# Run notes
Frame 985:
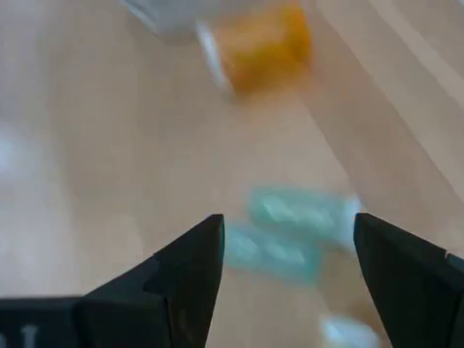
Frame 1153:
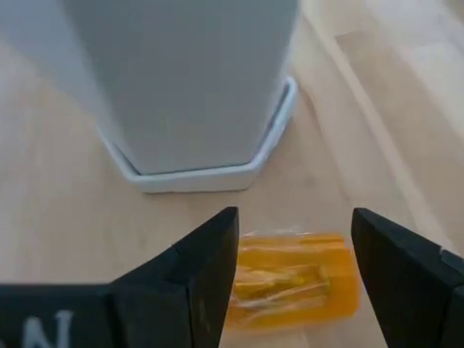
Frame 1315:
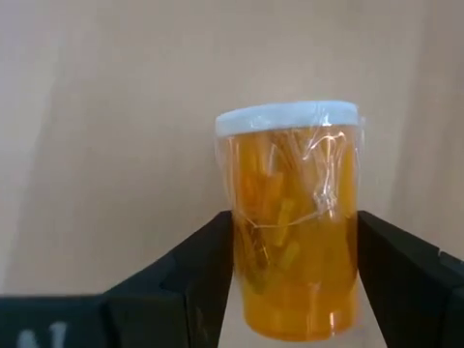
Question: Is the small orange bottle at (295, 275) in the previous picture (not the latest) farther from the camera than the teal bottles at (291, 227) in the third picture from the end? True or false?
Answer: False

